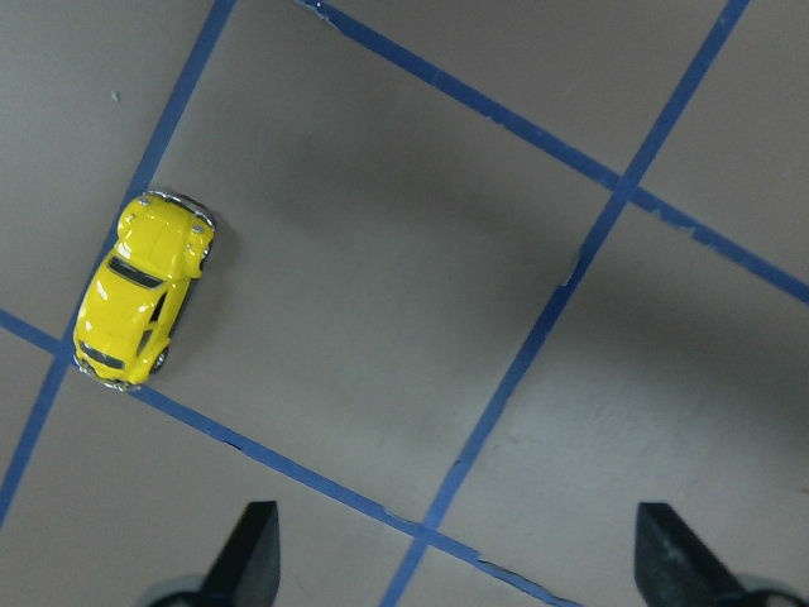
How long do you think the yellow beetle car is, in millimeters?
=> Measured along its longest side, the yellow beetle car is about 112 mm.
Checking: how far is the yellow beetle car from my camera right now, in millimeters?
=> The camera sees the yellow beetle car at a depth of 303 mm.
